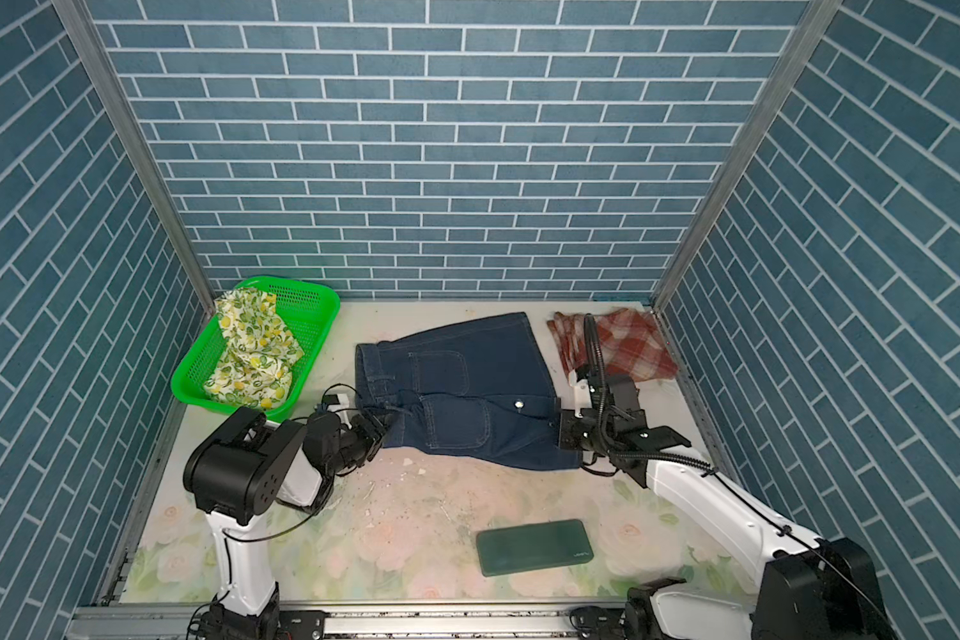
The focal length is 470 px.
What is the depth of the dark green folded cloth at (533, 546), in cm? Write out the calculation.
Opposite edges: (476, 555), (590, 538)
True span ≈ 20.5 cm
Span in the image = √((590 - 476)² + (555 - 538)²) = 115 px
Depth = focal length × true span / span in the image = 470 × 20.5 / 115 = 83.8 cm
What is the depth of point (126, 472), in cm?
91.8
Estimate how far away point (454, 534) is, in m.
0.861
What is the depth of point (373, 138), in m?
0.941
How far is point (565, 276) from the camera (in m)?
1.223
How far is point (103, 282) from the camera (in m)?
0.852
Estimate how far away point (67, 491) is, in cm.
75.8
